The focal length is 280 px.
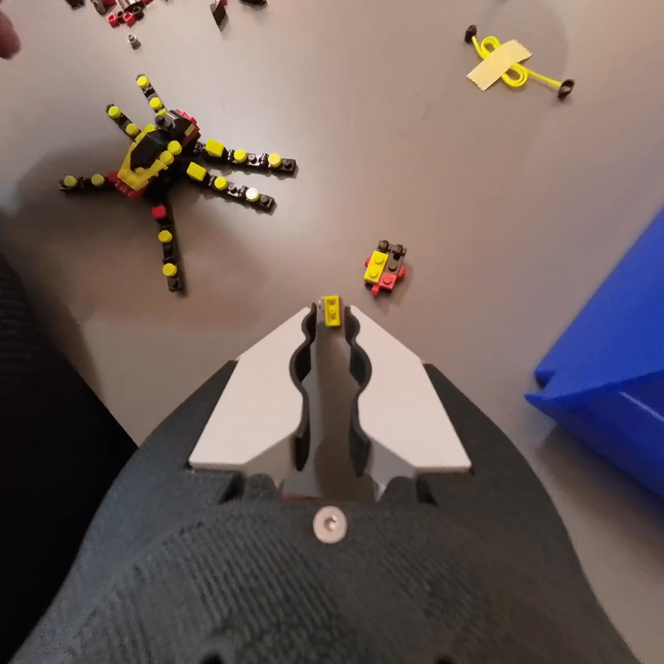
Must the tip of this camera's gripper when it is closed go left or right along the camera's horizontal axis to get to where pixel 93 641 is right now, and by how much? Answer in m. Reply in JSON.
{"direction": "left", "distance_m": 0.033}

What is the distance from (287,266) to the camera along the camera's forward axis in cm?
16.9

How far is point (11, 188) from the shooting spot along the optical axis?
21.4 cm

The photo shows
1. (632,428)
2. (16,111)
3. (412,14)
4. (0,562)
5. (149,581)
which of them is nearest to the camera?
(149,581)

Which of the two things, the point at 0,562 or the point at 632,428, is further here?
the point at 0,562

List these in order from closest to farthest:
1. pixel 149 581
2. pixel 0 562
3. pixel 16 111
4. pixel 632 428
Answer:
pixel 149 581 < pixel 632 428 < pixel 0 562 < pixel 16 111

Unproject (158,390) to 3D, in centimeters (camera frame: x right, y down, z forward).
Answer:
(-10.5, 3.6, 17.0)

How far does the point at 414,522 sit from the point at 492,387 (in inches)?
4.42

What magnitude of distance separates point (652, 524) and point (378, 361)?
0.482 ft

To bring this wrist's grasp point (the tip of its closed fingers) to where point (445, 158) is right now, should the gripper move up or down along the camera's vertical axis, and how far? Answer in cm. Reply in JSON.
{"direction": "up", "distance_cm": 8.8}

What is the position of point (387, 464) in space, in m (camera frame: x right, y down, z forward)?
(0.014, 0.032, 0.068)

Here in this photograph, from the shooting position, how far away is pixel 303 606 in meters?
0.04

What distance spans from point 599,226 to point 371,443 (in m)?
0.17

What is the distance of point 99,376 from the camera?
0.18m

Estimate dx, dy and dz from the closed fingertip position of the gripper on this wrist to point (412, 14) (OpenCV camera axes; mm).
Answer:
(52, -194, 30)

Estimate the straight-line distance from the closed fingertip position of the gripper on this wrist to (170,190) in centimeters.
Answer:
14.4

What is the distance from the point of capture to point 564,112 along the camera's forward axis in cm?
15.7

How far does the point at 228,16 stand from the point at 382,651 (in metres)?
0.34

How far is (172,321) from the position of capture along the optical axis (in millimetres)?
176

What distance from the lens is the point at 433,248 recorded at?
15.7cm

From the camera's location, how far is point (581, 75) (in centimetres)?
15.8

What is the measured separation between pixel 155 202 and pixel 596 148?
0.26 meters

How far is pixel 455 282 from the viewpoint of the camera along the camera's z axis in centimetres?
15.2

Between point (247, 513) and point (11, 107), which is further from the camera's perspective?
point (11, 107)

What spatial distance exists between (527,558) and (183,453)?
0.237 ft

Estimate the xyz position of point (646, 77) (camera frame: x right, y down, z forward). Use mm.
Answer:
(172, -139, 152)
